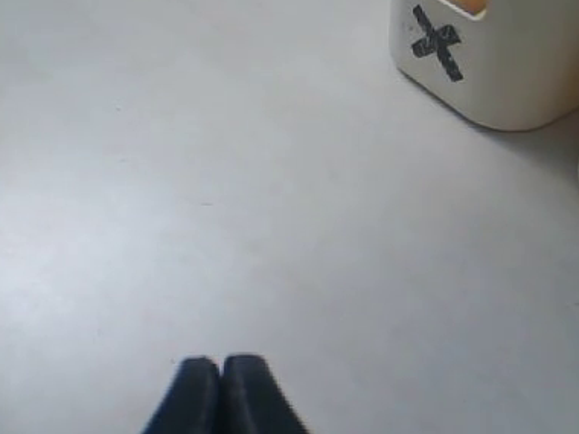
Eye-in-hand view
**Question:** distance camera the spot at pixel column 125, row 329
1. 47.4 cm
2. 389.1 cm
3. 192.8 cm
4. 95.6 cm
**Answer:** 1

**Question:** Farther one, the spot at pixel column 483, row 422 or the spot at pixel column 55, row 137?
1. the spot at pixel column 55, row 137
2. the spot at pixel column 483, row 422
**Answer:** 1

**Question:** For this image, determine the depth of the spot at pixel column 180, row 315.
1. 81.4 cm
2. 47.9 cm
**Answer:** 2

